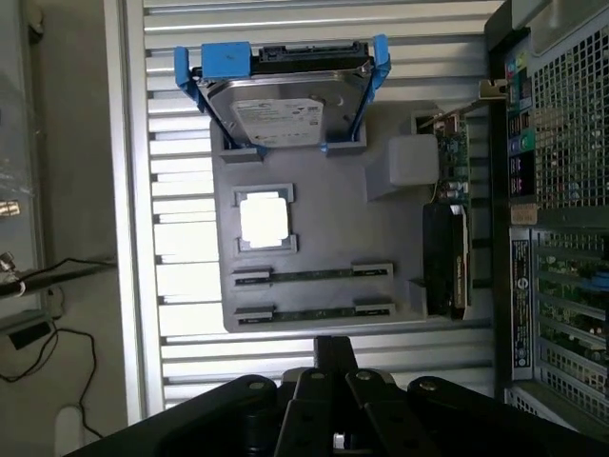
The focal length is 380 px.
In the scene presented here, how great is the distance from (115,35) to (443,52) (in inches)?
12.50

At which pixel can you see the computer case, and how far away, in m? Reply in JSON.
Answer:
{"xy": [561, 238], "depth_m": 0.305}

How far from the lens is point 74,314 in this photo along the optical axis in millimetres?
1229

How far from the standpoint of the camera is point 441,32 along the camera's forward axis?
0.36m

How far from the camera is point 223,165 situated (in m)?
0.35

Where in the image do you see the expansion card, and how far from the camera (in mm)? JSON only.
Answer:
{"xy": [447, 257], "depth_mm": 291}

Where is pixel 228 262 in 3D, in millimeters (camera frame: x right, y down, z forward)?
(-71, 28, 354)

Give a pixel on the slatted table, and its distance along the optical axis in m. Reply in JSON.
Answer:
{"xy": [180, 286], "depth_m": 0.363}

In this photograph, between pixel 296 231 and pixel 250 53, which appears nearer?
pixel 250 53

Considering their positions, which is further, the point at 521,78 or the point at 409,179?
the point at 521,78

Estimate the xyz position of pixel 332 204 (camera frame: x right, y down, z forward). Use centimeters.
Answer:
(2.7, -2.7, 35.4)

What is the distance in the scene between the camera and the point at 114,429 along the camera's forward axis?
4.051ft

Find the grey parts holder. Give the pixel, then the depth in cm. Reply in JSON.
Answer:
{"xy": [333, 219], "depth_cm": 35.4}

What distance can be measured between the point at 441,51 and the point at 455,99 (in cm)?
4.8

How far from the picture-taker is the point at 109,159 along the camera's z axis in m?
1.20

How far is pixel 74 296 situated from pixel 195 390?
108.2 centimetres

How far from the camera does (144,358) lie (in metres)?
0.37

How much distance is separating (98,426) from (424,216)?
4.507ft

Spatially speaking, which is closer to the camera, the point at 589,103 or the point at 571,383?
the point at 589,103

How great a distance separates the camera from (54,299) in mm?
1200

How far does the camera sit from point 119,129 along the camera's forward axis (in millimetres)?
359
